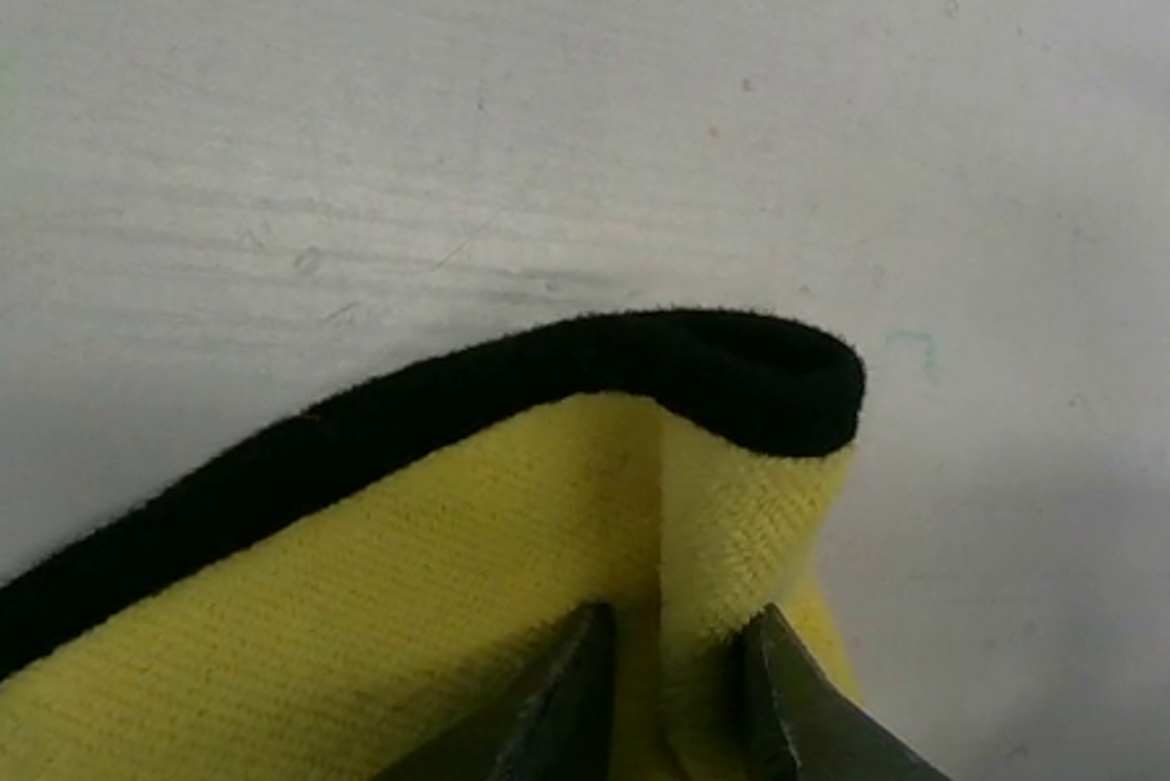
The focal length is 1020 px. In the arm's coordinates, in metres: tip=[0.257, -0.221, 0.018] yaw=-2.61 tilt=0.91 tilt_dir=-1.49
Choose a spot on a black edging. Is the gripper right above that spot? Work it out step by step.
Black edging: pixel (774, 382)
Where the gripper would land: (679, 623)
Error right in the image: about 0.009 m
Error up in the image: about 0.034 m
Image right, in the arm's axes = (cos(yaw), sin(yaw)) = (cos(-2.61), sin(-2.61)) = (-0.862, -0.507)
Image up, in the arm's axes = (-sin(yaw), cos(yaw)) = (0.507, -0.862)
Move = error right * image right + error up * image up = 0.009 * (-0.862, -0.507) + 0.034 * (0.507, -0.862) = (0.009, -0.034) m
Goal = tip + move = (0.257, -0.221) + (0.009, -0.034) = (0.266, -0.255) m
Length of the move = sqrt(0.009^2 + (-0.034)^2) = 0.035 m
Lined up (within 0.02 m)? 0.035 >= 0.02, so no
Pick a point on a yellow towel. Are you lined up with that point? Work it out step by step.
Yellow towel: pixel (210, 667)
Where the gripper would land: (679, 623)
Error right in the image: about -0.061 m
Error up in the image: about 0.000 m
Image right, in the arm's axes = (cos(yaw), sin(yaw)) = (cos(-2.61), sin(-2.61)) = (-0.862, -0.507)
Image up, in the arm's axes = (-sin(yaw), cos(yaw)) = (0.507, -0.862)
Move = error right * image right + error up * image up = -0.061 * (-0.862, -0.507) + 0.000 * (0.507, -0.862) = (0.053, 0.031) m
Goal = tip + move = (0.257, -0.221) + (0.053, 0.031) = (0.310, -0.190) m
Length of the move = sqrt(0.053^2 + 0.031^2) = 0.061 m
Lined up (within 0.02 m)? 0.061 >= 0.02, so no
